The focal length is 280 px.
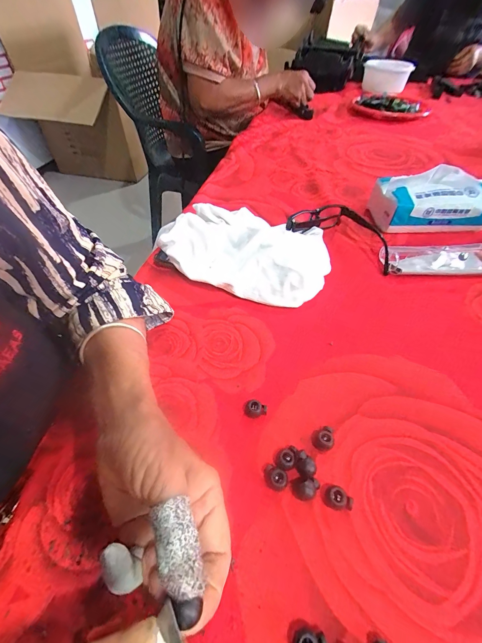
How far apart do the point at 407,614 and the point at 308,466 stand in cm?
9.6

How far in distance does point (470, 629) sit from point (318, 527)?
95 millimetres

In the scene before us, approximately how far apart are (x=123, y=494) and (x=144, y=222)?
142.0 cm

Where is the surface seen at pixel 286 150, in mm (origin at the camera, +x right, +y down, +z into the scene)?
(104, -395, 656)

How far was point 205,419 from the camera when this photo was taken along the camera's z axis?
257 mm

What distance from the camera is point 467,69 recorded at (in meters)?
1.053

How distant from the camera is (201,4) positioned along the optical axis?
1.980 ft

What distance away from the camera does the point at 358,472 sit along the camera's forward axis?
8.90 inches

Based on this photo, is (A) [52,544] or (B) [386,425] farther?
(B) [386,425]

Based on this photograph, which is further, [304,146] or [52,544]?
[304,146]

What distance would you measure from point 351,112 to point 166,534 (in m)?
1.016

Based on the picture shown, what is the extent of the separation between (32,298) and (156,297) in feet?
0.370

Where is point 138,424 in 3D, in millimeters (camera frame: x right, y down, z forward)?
(-68, 68, 188)

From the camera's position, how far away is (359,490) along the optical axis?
8.58 inches

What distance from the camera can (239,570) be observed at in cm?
19.0

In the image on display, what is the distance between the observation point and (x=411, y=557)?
0.192 metres

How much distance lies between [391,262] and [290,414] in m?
0.265

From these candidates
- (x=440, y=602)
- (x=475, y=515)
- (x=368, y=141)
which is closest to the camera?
(x=440, y=602)

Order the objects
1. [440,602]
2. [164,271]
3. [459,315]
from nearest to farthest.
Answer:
[440,602] < [459,315] < [164,271]

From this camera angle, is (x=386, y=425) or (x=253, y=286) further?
(x=253, y=286)

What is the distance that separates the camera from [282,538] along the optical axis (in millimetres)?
201

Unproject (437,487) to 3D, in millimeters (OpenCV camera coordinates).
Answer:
(150, 127, 217)

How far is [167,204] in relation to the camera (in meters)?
1.056
